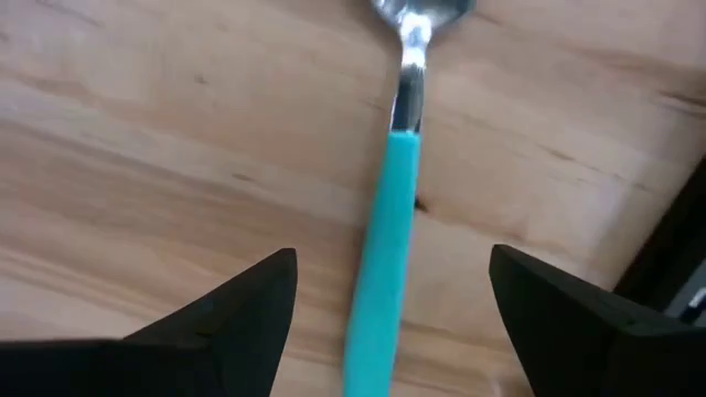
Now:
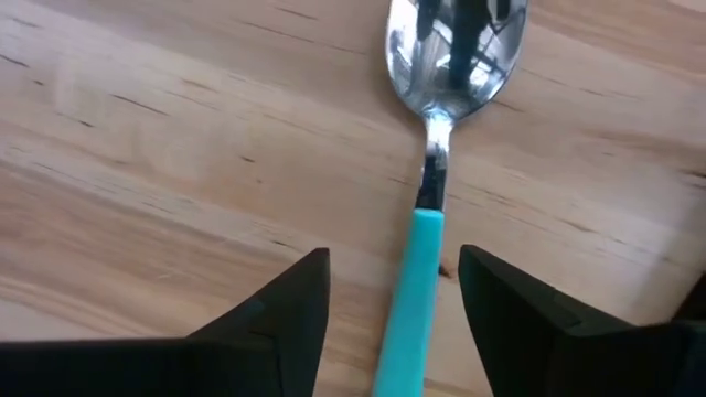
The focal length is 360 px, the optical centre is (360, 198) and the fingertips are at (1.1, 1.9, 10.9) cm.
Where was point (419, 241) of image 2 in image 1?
[393, 172]
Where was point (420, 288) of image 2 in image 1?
[394, 227]
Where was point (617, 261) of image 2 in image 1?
[592, 190]
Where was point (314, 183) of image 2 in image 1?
[277, 107]
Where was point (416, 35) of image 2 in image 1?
out of view
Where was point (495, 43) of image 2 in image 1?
out of view
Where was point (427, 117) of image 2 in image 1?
[401, 27]
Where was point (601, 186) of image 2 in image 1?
[581, 110]
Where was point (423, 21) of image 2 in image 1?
out of view
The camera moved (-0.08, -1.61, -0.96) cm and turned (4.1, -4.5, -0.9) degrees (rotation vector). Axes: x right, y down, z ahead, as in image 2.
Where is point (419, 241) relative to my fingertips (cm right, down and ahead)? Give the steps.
Match in image 1: (393, 172)
Lens distortion: small
With the camera's turn undone = (393, 172) rotated by (-4.1, 4.5, 0.9) degrees = (422, 198)
Parallax in y = 198 - 241 = -43 px
Pixels from centre = 198 - 198 = 0 px
Depth = (focal length * move down - pixels from centre * move ahead) / parallax = (360 * (-1.61) - 0 * (-0.96)) / (-43) = (-579.6 - 0) / (-43) = -579.6 / (-43) = 13.5 cm
Right of the camera = (x - centre x) * depth / focal length = (419 - 360) * 13.5 / 360 = 2.2 cm
Down from the camera = (y - centre y) * depth / focal length = (241 - 198) * 13.5 / 360 = 1.6 cm
From the fingertips = (right, down, depth) - fingertips = (2.2, 1.6, 13.5) - (1.1, 1.9, 10.9) = (1.1, -0.3, 2.6) cm
Between the fingers? no
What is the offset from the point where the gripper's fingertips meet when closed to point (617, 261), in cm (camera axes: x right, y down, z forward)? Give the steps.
Match in image 1: (592, 190)
Lens distortion: small
With the camera's turn undone = (592, 190) rotated by (-4.1, 4.5, 0.9) degrees = (635, 220)
Parallax in y = 220 - 261 = -41 px
Pixels from centre = 220 - 198 = 22 px
Depth = (focal length * move down - pixels from centre * move ahead) / parallax = (360 * (-1.61) - 22 * (-0.96)) / (-41) = (-579.6 - (-21.12)) / (-41) = -558.48 / (-41) = 13.6 cm
Right of the camera = (x - centre x) * depth / focal length = (617 - 360) * 13.6 / 360 = 9.7 cm
Down from the camera = (y - centre y) * depth / focal length = (261 - 198) * 13.6 / 360 = 2.4 cm
From the fingertips = (right, down, depth) - fingertips = (9.7, 2.4, 13.6) - (1.1, 1.9, 10.9) = (8.6, 0.5, 2.7) cm
Between the fingers? no
